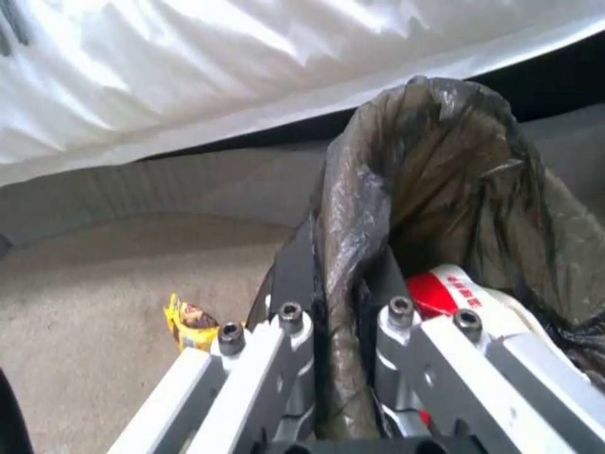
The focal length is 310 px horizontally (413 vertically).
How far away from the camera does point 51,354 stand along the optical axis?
64.9cm

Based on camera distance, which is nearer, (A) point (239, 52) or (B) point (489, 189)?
(B) point (489, 189)

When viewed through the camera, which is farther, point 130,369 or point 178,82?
point 130,369

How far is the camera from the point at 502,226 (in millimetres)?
208

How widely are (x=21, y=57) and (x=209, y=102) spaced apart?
10.08 inches

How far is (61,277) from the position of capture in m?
0.772

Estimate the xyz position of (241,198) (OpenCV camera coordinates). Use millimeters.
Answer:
(-151, -56, 768)

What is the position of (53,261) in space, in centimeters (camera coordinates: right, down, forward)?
(-65.5, 6.6, 80.1)

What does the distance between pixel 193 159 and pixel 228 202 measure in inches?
4.52

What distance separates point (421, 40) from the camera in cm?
45.1

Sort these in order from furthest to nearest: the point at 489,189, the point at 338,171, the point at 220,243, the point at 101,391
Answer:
the point at 220,243 → the point at 101,391 → the point at 489,189 → the point at 338,171

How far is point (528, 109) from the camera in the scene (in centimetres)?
60.1

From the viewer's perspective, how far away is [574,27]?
437 millimetres

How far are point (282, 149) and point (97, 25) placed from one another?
1.149 feet

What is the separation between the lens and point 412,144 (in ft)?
0.522

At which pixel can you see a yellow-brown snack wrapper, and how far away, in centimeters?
(188, 322), 61.8 centimeters

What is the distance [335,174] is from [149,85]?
47.7 cm

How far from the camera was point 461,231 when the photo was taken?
0.706 ft
